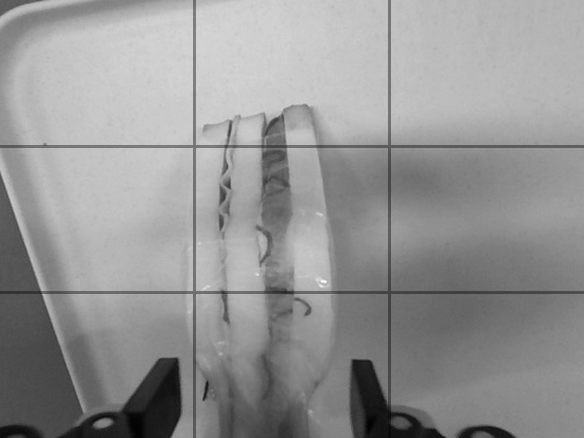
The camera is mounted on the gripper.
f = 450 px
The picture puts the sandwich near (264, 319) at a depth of 5.7 inches.
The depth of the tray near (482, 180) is 7.6 inches.
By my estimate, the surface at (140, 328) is 8.7 inches from the camera.
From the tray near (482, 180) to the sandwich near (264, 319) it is 4.5 inches.
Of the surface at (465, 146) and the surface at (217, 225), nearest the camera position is the surface at (217, 225).
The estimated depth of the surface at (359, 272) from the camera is 8.1 inches.
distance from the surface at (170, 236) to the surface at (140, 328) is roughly 2.0 inches
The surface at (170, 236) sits 8.2 inches from the camera.
